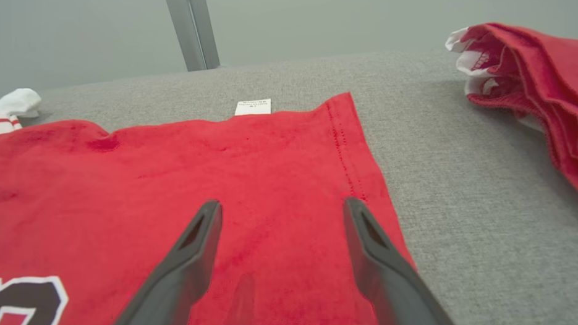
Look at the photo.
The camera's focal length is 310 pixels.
In camera coordinates, pixel 240,76 has a depth of 30.7 cm.
From where the picture was taken, pixel 167,238 is about 13.9 cm away.
From the lens, pixel 218,125 is about 21.3 cm away.
In camera coordinates, pixel 5,28 has a depth of 57.6 cm.
In this image, the depth of pixel 400,227 is roughly 14.3 cm.
Looking at pixel 106,63 and pixel 412,216, what sits nearer the lens is pixel 412,216.
